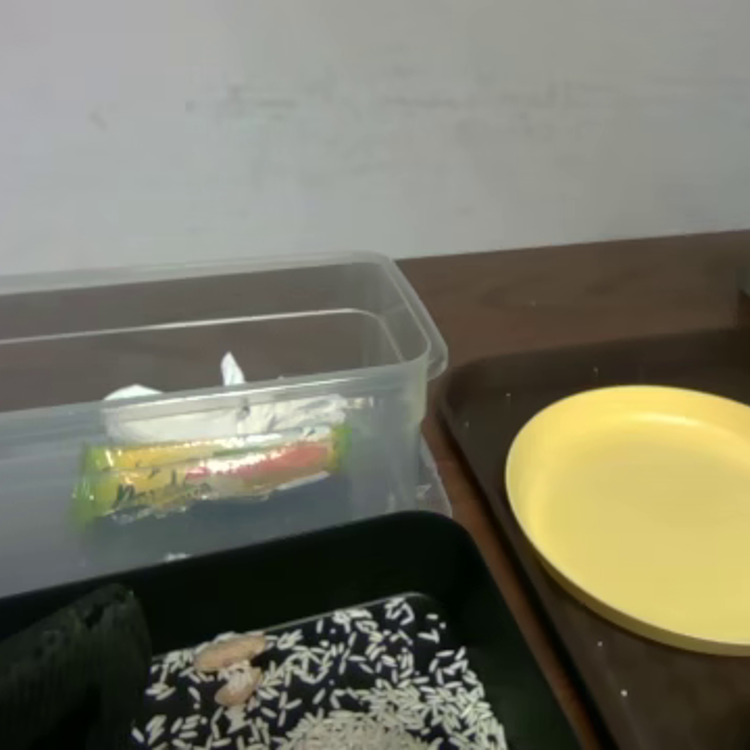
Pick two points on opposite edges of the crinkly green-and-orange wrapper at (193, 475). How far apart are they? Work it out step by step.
Real size ≈ 9.8 cm
Opposite edges: (78, 486), (340, 463)
Size in the image = √((340 − 78)² + (486 − 463)²) = 263 px
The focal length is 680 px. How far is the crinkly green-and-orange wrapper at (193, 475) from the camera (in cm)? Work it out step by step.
Depth = focal length × real size / size in the image = 680 × 9.8 / 263 = 25.3 cm
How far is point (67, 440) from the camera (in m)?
0.240
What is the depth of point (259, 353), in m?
0.373
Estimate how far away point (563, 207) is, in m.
0.651
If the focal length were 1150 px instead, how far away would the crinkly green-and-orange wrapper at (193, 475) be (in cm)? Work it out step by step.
Depth = focal length × real size / size in the image = 1150 × 9.8 / 263 = 42.9 cm
